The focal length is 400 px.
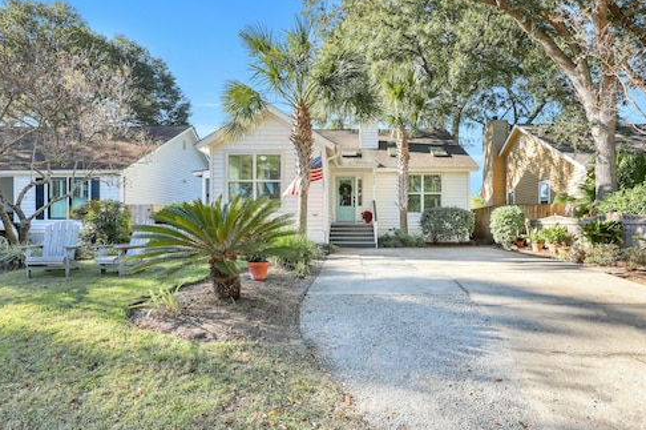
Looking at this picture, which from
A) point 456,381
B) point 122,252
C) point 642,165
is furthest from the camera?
point 642,165

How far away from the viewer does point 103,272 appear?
8.51 metres

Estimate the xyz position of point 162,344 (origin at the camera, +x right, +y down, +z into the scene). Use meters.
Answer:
(-1.58, 1.29, 4.10)

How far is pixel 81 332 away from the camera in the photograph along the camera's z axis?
4.50 m

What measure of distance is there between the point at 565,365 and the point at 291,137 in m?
9.33

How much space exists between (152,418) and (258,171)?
35.9 feet

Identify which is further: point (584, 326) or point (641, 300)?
point (641, 300)

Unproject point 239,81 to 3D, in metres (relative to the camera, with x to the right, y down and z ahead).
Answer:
(-2.15, -3.49, 10.90)

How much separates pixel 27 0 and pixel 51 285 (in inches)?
927

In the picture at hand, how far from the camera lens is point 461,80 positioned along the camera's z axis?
21.1 meters

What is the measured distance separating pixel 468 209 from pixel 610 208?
290 inches

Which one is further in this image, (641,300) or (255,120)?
(255,120)

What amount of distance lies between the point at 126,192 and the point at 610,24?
1925 centimetres

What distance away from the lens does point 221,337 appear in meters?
4.25

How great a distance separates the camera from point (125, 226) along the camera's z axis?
49.0 ft

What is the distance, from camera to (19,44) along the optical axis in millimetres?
11112

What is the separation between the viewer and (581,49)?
41.1ft

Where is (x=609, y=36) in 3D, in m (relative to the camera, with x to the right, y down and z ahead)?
(8.16, -5.06, 11.02)

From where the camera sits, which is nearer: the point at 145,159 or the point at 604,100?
the point at 604,100

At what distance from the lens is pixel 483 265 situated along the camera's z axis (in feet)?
30.1

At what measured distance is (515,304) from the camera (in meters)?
5.52

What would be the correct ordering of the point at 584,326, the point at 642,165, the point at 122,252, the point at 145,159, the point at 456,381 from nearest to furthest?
the point at 456,381, the point at 584,326, the point at 122,252, the point at 642,165, the point at 145,159

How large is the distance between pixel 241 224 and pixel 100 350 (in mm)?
1986
